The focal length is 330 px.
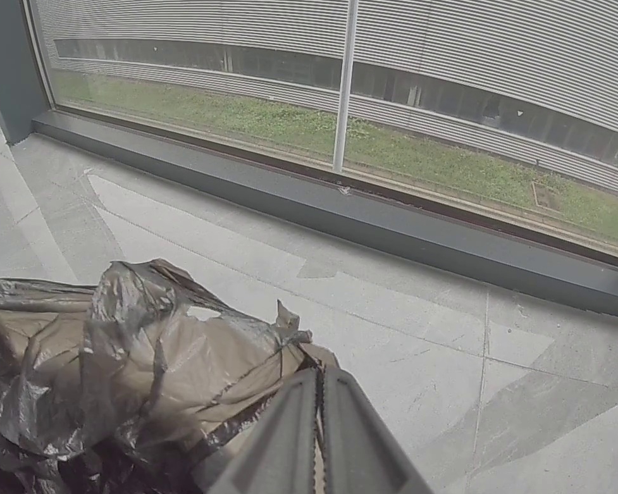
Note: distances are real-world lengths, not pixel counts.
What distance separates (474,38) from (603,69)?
0.174m

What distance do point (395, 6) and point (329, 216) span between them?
0.310 m

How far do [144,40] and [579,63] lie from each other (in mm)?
713

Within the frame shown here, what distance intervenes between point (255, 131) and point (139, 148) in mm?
256

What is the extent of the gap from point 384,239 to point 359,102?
206 mm

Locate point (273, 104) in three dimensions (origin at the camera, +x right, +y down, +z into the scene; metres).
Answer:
(-0.059, -0.231, 0.501)

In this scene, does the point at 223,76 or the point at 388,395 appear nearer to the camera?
the point at 388,395

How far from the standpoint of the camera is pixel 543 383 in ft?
1.151

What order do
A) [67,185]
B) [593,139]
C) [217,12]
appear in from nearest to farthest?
[593,139] < [217,12] < [67,185]

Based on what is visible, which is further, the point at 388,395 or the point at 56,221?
the point at 56,221

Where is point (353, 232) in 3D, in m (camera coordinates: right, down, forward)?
(0.068, -0.021, 0.498)

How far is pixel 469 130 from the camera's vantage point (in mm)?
408

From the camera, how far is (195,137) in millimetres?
612

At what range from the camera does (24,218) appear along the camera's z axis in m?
0.509

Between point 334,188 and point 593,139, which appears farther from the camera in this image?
point 334,188

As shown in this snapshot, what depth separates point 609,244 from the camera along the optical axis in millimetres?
418

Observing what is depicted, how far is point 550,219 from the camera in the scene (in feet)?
1.442

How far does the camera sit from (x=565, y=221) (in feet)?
1.411

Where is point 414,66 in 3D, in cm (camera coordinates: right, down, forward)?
(14.1, -23.6, 38.0)

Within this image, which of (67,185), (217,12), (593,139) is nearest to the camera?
(593,139)

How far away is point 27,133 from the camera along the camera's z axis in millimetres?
713

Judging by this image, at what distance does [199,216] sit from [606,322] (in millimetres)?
681

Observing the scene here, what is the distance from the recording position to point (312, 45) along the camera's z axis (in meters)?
0.413
